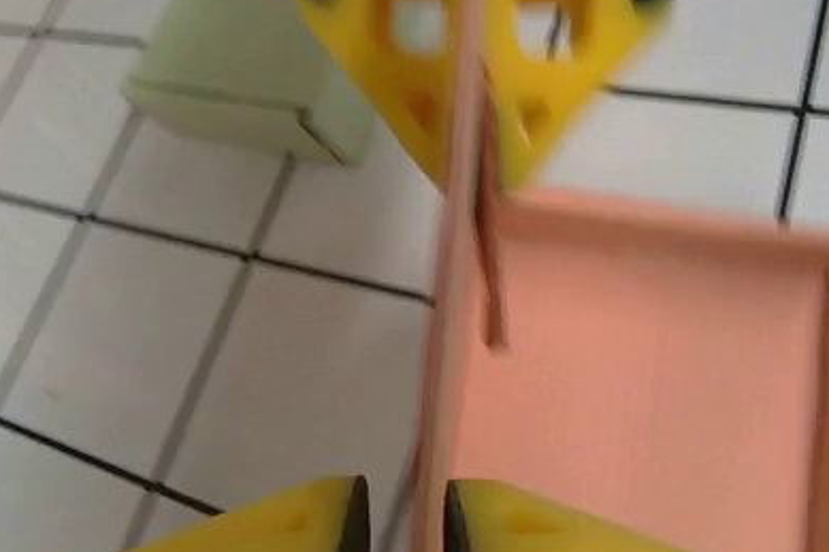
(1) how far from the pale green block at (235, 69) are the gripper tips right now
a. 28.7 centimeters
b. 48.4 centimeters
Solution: a
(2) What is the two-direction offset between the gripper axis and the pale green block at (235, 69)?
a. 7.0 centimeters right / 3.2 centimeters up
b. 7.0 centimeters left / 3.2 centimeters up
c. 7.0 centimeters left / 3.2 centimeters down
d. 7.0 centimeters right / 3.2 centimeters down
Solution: c
